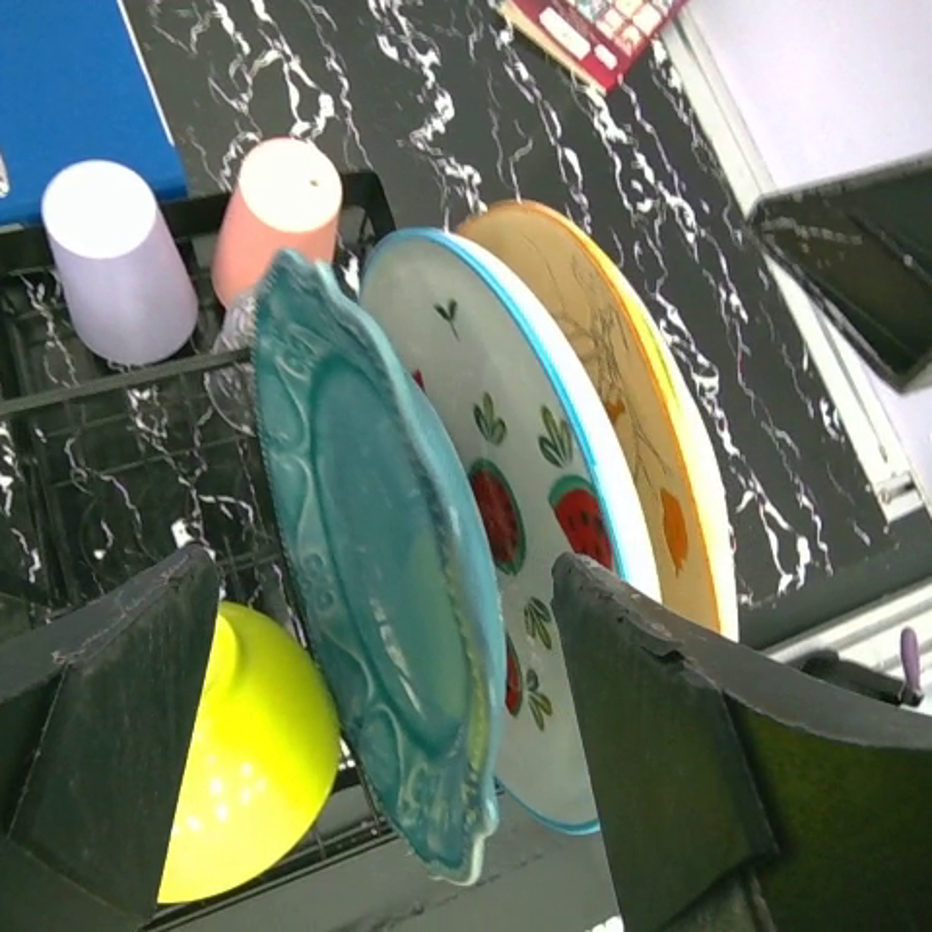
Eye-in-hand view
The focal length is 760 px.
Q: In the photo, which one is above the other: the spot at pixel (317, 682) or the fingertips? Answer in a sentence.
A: The fingertips appear above the spot at pixel (317, 682) in the photo.
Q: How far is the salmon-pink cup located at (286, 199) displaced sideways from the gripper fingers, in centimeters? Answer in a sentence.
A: The lateral offset of the salmon-pink cup located at (286, 199) from the gripper fingertips is 6.7 cm to the left.
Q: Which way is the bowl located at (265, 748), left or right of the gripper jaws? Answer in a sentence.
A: From the hand's current position, the bowl located at (265, 748) is to the left.
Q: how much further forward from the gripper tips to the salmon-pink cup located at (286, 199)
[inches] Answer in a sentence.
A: Measured along the approach axis, the fingertips are short of the salmon-pink cup located at (286, 199) by 13.0 in.
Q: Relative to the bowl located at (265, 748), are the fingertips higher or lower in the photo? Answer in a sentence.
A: In the photo, the fingertips appear higher than the bowl located at (265, 748).
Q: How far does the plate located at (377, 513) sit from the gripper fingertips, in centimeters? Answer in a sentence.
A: The plate located at (377, 513) sits 11.8 cm from the gripper's fingertips.
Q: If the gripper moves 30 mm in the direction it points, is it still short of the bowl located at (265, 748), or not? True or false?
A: False.
